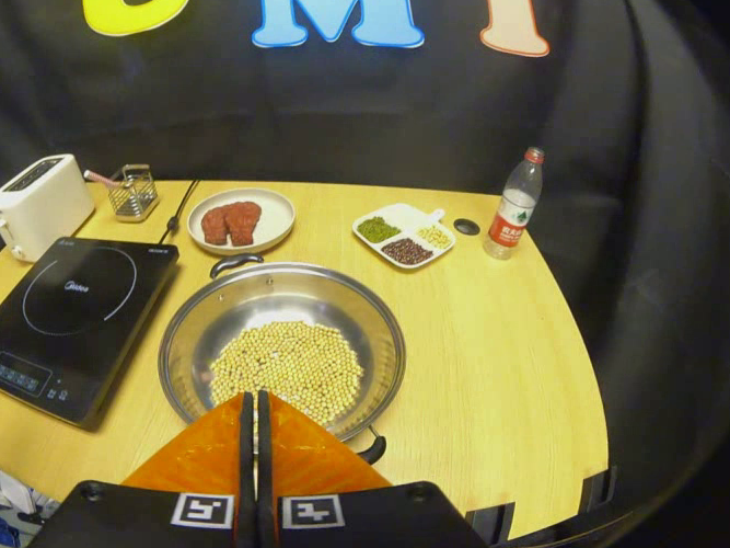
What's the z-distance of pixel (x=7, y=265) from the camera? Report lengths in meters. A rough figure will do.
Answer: 0.43m
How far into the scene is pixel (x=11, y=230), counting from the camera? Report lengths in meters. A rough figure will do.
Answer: 0.39m
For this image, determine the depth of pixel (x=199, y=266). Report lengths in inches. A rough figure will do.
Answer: 21in
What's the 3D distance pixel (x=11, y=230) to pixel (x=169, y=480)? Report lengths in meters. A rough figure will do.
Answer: 0.68m
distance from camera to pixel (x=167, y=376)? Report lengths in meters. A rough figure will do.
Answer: 0.32m
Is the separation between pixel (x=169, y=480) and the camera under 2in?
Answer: no
